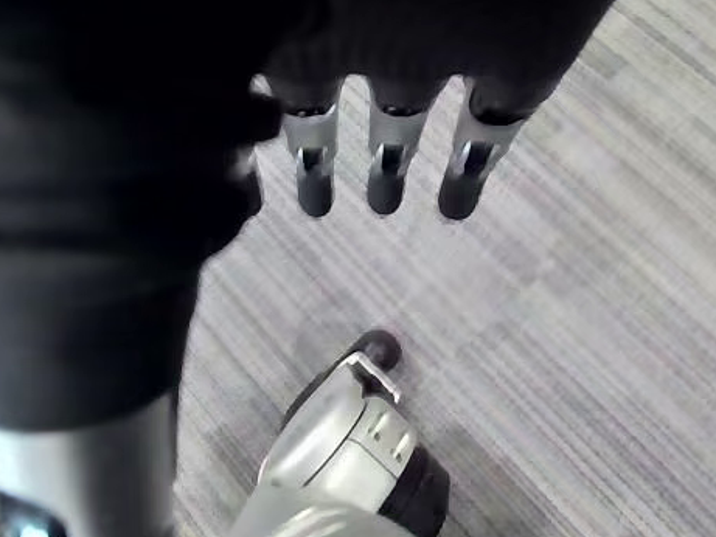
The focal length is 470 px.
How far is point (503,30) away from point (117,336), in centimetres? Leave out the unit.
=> 7.5
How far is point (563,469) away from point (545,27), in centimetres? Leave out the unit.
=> 57.8
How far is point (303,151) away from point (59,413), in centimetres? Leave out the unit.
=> 11.0
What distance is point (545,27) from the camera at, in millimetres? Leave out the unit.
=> 79
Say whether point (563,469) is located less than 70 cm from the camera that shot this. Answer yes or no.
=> Yes
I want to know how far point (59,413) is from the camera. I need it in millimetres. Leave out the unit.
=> 76
